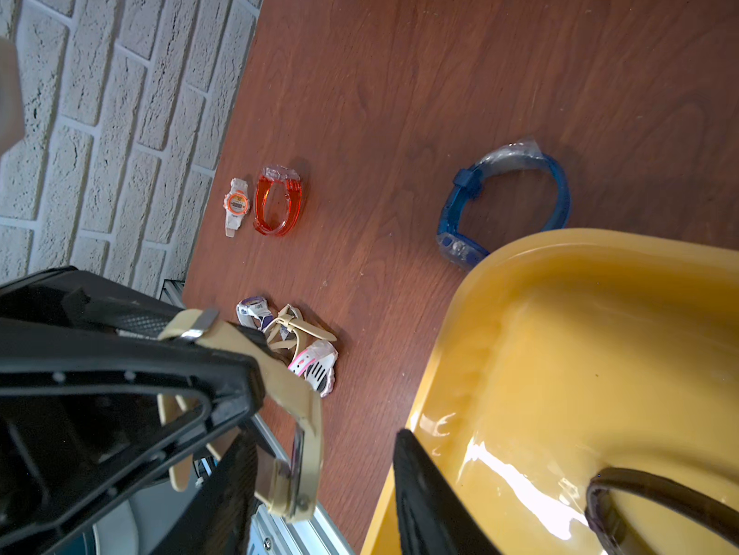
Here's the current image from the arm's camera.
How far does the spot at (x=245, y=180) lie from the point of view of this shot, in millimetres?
I'd estimate 402 millimetres.
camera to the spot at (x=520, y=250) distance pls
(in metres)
Maybe 0.150 metres.
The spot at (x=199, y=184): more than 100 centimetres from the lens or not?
no
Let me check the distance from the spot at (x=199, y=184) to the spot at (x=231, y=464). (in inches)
roughly 22.0 inches
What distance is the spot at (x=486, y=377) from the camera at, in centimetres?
Approximately 20.5 centimetres.
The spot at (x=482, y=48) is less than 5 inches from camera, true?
no
